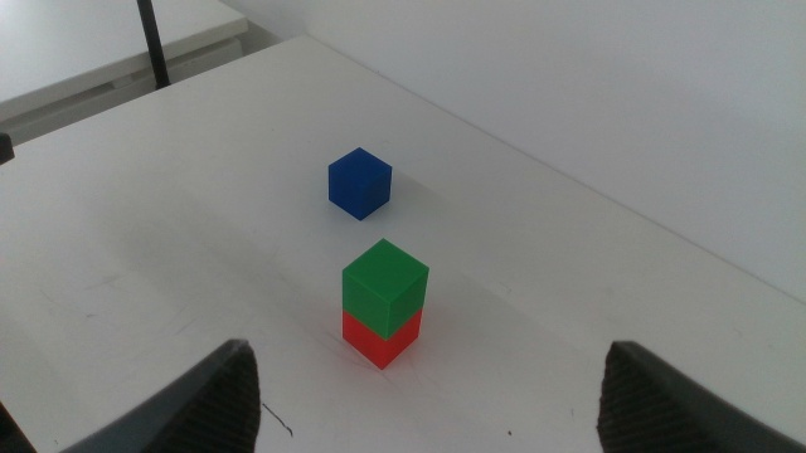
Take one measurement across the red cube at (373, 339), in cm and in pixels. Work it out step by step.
Physical size ≈ 6.3 cm
Edges: (345, 340), (416, 338)
Size in pixels = √((416 - 345)² + (340 - 338)²) = 71 px
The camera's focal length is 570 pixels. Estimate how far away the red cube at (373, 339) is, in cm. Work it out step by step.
Distance from the camera = focal length × physical size / size in pixels = 570 × 6.3 / 71 = 50.6 cm
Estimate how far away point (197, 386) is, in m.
0.094
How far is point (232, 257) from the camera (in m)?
0.579
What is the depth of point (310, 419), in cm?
46.4
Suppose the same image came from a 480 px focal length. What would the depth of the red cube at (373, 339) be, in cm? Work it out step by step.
Distance from the camera = focal length × physical size / size in pixels = 480 × 6.3 / 71 = 42.6 cm
